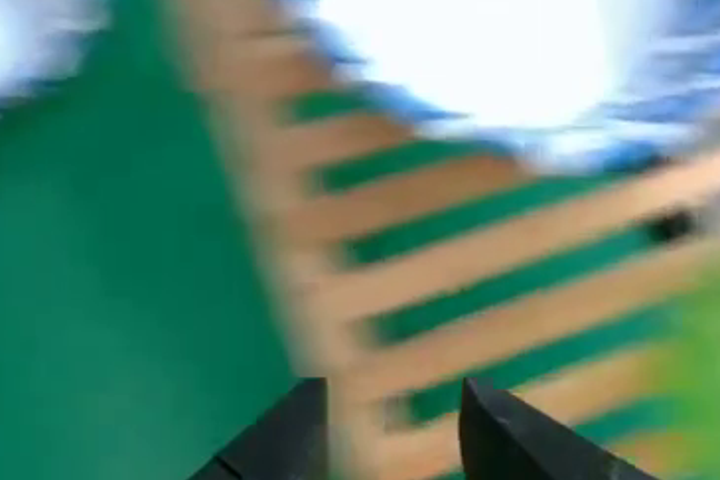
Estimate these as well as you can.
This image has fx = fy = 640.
A person stands in front of the camera, facing it. Which of their hands, right or left, is nearer to the white bowl at [549, 40]?
Answer:
left
If the image centre were the origin and the x-axis pointed right, would the white bowl at [549, 40]'s x value be positive or negative?
Answer:
positive
